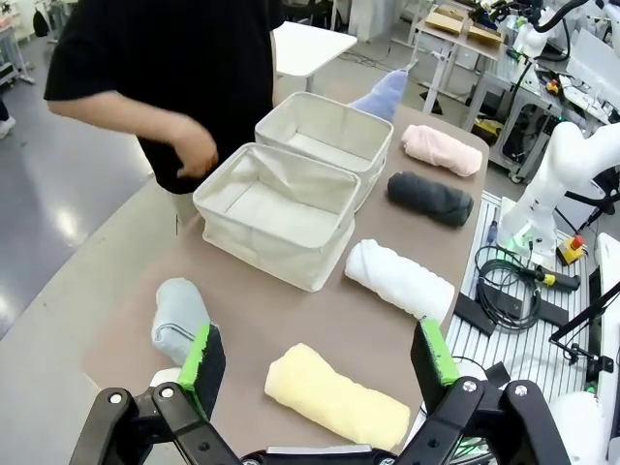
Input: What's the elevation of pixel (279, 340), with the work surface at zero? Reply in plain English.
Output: Its height is 0.0 centimetres.
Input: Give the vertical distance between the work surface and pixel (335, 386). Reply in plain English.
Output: Its height is 6.4 centimetres.
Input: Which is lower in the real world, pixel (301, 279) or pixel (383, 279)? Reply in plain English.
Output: It's pixel (301, 279).
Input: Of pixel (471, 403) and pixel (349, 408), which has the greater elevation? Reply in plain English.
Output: It's pixel (471, 403).
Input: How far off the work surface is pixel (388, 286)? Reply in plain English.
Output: It's 6.2 centimetres up.
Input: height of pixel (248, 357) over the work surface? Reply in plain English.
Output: Its height is 0.0 centimetres.
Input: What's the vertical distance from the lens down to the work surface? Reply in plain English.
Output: The camera is at 60.6 centimetres.
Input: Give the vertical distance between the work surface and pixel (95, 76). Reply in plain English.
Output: Its height is 34.7 centimetres.
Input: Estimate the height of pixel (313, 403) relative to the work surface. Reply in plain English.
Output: It's 6.0 centimetres up.
